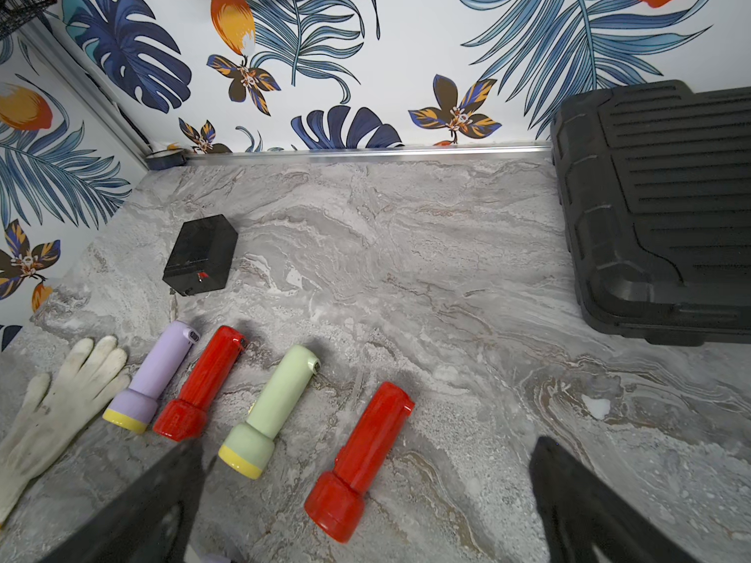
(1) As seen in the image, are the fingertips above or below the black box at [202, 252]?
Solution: In the image, the fingertips are below the black box at [202, 252].
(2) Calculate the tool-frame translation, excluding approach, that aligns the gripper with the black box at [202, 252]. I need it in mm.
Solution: To line the gripper up with the black box at [202, 252] in its own frame, it should move 235 mm left and 101 mm down.
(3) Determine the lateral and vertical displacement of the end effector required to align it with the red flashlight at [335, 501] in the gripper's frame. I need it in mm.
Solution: 28 mm left and 189 mm down should do it.
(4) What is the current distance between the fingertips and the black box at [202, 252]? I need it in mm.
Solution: approx 443 mm
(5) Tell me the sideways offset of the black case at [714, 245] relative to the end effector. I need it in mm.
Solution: About 272 mm right, I think.
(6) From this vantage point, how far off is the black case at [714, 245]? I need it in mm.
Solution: It's roughly 265 mm from the lens.
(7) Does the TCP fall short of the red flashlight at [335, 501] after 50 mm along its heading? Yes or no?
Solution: yes
